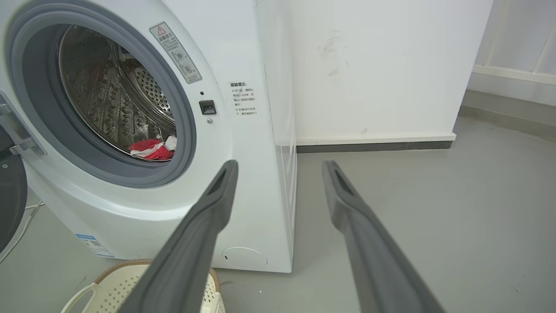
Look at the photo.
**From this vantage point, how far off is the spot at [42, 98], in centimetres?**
38.7

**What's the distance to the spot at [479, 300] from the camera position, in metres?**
0.457

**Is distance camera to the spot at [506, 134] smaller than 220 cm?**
yes

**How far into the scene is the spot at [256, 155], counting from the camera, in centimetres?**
34.4

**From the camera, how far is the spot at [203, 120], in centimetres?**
34.2

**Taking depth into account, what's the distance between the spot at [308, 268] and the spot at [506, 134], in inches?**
44.3

